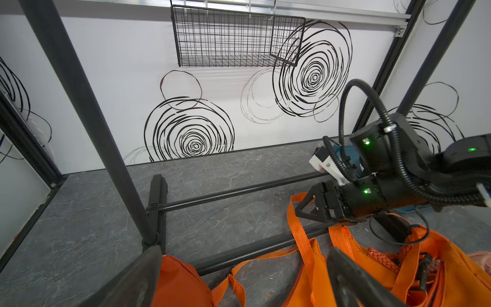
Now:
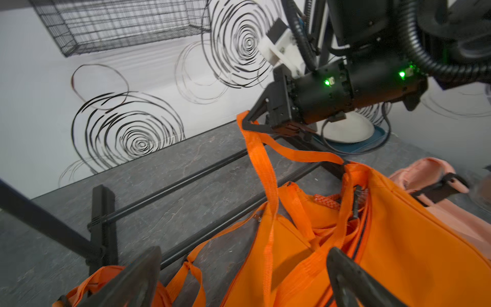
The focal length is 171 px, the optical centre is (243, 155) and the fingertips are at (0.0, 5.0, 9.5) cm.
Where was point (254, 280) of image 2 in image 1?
out of view
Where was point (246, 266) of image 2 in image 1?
[290, 301]
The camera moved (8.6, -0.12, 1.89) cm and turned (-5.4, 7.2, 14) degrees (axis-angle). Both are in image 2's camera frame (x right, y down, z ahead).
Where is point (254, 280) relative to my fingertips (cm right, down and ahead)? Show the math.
Match in image 1: out of view, so can't triangulate
Estimated depth ≈ 27.0 cm
Right of the camera ≈ 1.7 cm
Down from the camera ≈ 18.4 cm
From the fingertips = (right, down, depth) − fingertips = (1.7, 18.4, 27.0) − (0.0, 5.0, 9.5) = (1.7, 13.4, 17.5) cm
Between the fingers? no
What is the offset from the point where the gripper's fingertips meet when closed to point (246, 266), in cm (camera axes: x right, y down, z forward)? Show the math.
Match in image 1: (290, 301)
Lens distortion: small
Without the rotation = (290, 301) rotated by (5.4, -7.2, -14) degrees = (294, 260)
Shift in x = 294 − 246 = 48 px
Pixels from centre = 294 − 243 = 51 px
Depth = (focal length × move right − pixels from centre × move ahead) ÷ shift = (171 × 8.6 − 51 × 1.89) ÷ 48 = (1470.6 − 96.39) ÷ 48 = 1374.21 ÷ 48 = 28.6 cm
Right of the camera ≈ 0.4 cm
Down from the camera ≈ 17.4 cm
From the fingertips = (right, down, depth) − fingertips = (0.4, 17.4, 28.6) − (0.0, 5.0, 9.5) = (0.4, 12.4, 19.1) cm
Between the fingers? no
